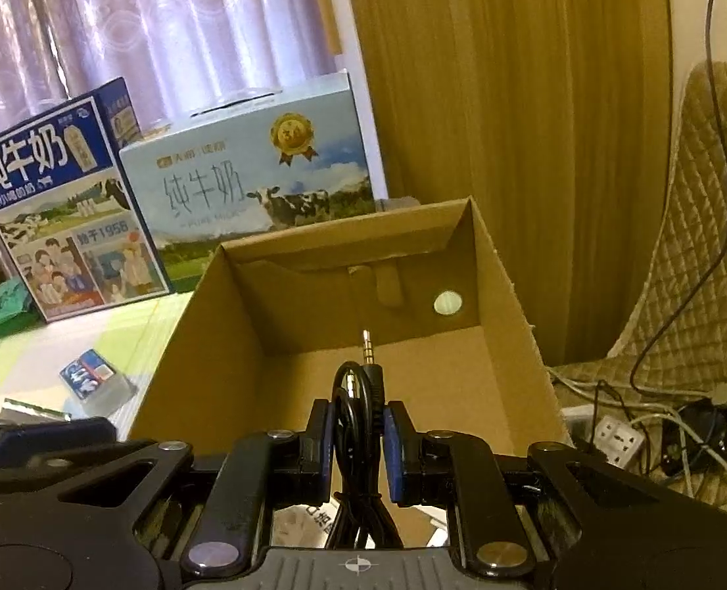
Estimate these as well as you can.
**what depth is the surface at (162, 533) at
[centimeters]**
Maybe 6.5cm.

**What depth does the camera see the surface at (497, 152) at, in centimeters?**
Approximately 68.6cm.

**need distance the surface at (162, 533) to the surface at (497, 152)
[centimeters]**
Close to 70.5cm.

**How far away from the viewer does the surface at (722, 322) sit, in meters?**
0.556m.

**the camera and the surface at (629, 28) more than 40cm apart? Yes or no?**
yes

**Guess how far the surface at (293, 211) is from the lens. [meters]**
About 0.554m from the camera.

